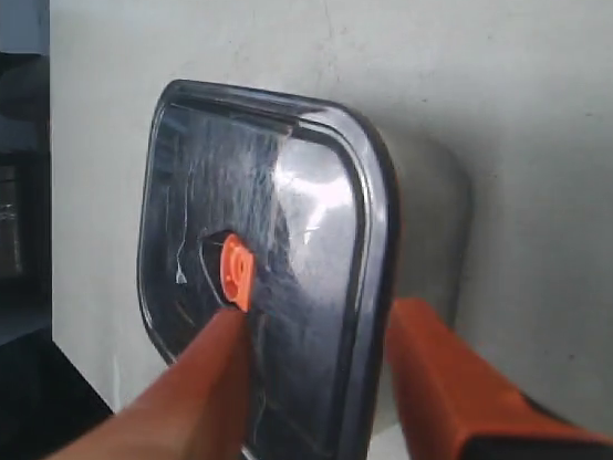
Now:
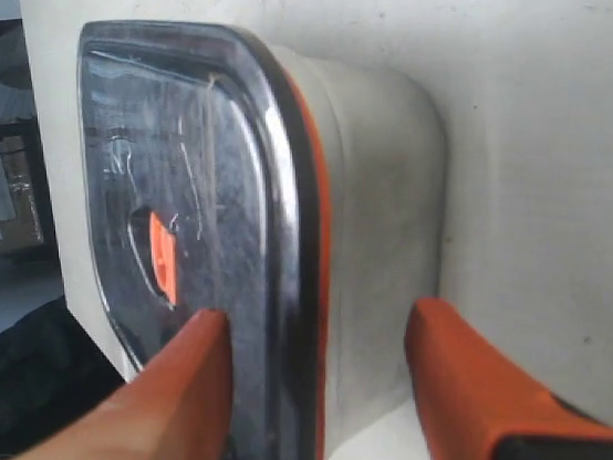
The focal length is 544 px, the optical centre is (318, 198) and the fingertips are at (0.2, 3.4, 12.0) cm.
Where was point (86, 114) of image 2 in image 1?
[159, 152]
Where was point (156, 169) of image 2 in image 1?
[245, 201]
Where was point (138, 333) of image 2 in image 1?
[188, 339]
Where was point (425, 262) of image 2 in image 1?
[446, 293]
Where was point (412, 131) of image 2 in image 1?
[449, 189]
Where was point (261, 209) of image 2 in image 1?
[352, 237]
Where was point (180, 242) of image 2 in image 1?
[263, 259]
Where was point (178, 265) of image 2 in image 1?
[256, 279]
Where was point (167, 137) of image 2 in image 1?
[264, 177]
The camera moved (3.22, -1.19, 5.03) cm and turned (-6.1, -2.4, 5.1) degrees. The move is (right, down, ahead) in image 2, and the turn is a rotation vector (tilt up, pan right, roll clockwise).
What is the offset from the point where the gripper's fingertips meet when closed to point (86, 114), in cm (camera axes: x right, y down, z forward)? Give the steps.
In image 1: (159, 152)
Lens distortion: small
Corrected for the turn = (159, 152) rotated by (6.1, 2.4, -5.1) degrees = (175, 107)
Parallax in x = 175 - 86 = 89 px
Pixels from centre = 175 - 318 = -143 px
Depth = (focal length · move right - pixels from centre · move ahead) / parallax = (544 · 3.22 - (-143) · 5.03) / 89 = (1751.68 - (-719.29)) / 89 = 2470.97 / 89 = 27.8 cm
Right of the camera ≈ -11.7 cm
Down from the camera ≈ -4.3 cm
Offset = (right, down, depth) - fingertips = (-11.7, -4.3, 27.8) - (0.2, 3.4, 12.0) = (-11.9, -7.7, 15.8) cm
Is that point where the fingertips would close? no
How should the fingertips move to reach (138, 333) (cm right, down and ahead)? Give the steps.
In image 1: (188, 339)
Lens distortion: small
Corrected for the turn = (188, 339) rotated by (6.1, 2.4, -5.1) degrees = (225, 287)
Parallax in x = 225 - 138 = 87 px
Pixels from centre = 225 - 318 = -93 px
Depth = (focal length · move right - pixels from centre · move ahead) / parallax = (544 · 3.22 - (-93) · 5.03) / 87 = (1751.68 - (-467.79)) / 87 = 2219.47 / 87 = 25.5 cm
Right of the camera = (x - centre x) · depth / focal length = (138 - 318) · 25.5 / 544 = -8.4 cm
Down from the camera = (y - centre y) · depth / focal length = (333 - 198) · 25.5 / 544 = 6.3 cm
Offset = (right, down, depth) - fingertips = (-8.4, 6.3, 25.5) - (0.2, 3.4, 12.0) = (-8.6, 2.9, 13.5) cm
Is that point where the fingertips would close? no
